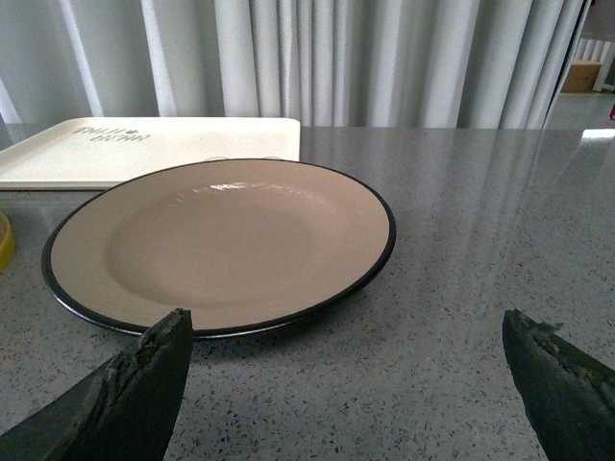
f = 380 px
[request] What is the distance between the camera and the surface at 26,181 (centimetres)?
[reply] 41.6 centimetres
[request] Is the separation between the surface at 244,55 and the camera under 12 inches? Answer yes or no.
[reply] no
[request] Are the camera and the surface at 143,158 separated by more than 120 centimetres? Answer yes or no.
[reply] no
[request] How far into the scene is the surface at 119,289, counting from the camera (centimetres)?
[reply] 20.8 centimetres
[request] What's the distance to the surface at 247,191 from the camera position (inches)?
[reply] 13.3 inches
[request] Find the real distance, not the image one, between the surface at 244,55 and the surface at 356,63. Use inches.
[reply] 7.1 inches
